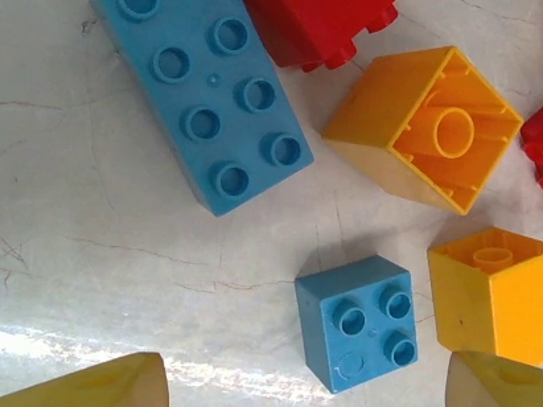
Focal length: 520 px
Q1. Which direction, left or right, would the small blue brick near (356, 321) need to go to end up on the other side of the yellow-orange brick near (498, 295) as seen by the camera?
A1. Right.

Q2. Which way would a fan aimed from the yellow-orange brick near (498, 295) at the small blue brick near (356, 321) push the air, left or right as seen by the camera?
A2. Left.

